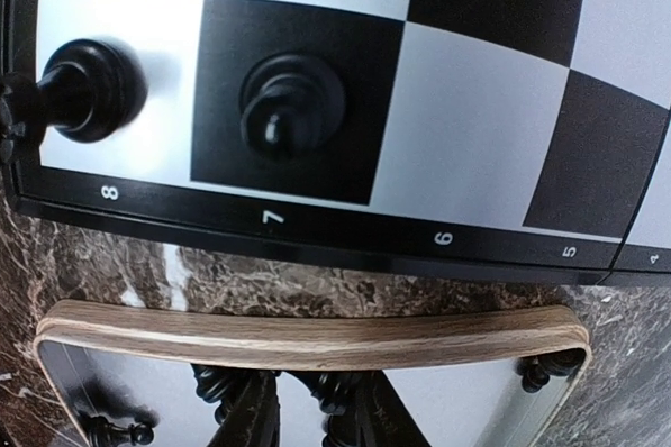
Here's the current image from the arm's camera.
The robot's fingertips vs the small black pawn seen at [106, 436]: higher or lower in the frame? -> higher
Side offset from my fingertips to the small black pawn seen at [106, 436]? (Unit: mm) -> 77 mm to the left
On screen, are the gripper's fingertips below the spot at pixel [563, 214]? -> yes
